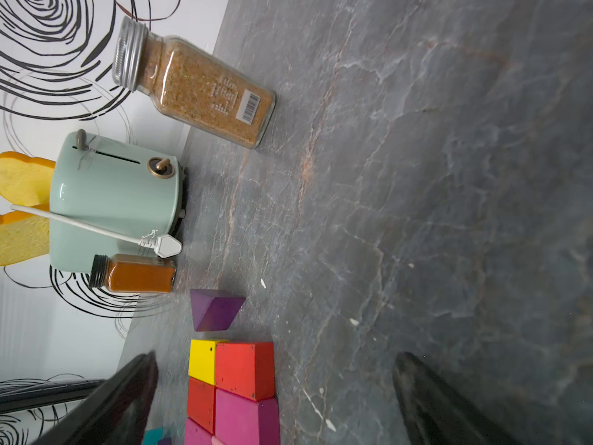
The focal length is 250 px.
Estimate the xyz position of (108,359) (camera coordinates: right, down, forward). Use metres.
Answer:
(-0.574, 0.389, 0.714)

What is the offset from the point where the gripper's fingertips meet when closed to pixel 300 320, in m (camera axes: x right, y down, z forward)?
(0.009, 0.005, 0.055)

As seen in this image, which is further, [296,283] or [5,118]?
[5,118]

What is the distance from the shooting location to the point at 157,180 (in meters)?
0.355

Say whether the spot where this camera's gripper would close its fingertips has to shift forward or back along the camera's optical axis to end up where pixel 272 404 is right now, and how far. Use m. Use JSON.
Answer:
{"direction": "forward", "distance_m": 0.055}

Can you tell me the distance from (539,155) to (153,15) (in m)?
0.534

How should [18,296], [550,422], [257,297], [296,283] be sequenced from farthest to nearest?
[18,296] → [257,297] → [296,283] → [550,422]

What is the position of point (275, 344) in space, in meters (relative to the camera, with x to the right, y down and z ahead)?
(-0.015, 0.075, 0.164)

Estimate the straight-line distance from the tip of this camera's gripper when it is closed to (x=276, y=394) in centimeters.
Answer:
7.8

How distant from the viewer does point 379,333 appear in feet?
0.368

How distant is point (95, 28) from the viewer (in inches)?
14.69

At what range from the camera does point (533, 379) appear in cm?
7.6

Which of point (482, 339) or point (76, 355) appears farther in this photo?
point (76, 355)

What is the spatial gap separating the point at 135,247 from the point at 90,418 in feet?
1.248

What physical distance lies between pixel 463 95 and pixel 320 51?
11.1cm

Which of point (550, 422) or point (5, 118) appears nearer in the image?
point (550, 422)

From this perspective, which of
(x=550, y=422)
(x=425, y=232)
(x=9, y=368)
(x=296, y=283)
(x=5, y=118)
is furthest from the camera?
(x=9, y=368)

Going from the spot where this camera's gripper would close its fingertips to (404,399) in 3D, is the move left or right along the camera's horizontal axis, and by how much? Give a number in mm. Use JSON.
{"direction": "right", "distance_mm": 45}

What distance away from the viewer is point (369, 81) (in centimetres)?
13.9

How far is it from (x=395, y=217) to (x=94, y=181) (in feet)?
1.191

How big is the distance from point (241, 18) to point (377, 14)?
0.832 feet

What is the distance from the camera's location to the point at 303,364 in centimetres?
14.3

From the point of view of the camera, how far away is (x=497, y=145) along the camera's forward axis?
0.300 feet

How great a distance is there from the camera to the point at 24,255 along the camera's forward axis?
1.161 feet

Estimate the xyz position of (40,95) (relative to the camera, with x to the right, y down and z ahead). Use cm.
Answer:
(-42.9, -19.8, 38.2)

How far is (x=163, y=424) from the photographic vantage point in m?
0.310

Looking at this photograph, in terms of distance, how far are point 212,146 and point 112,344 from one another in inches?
27.92
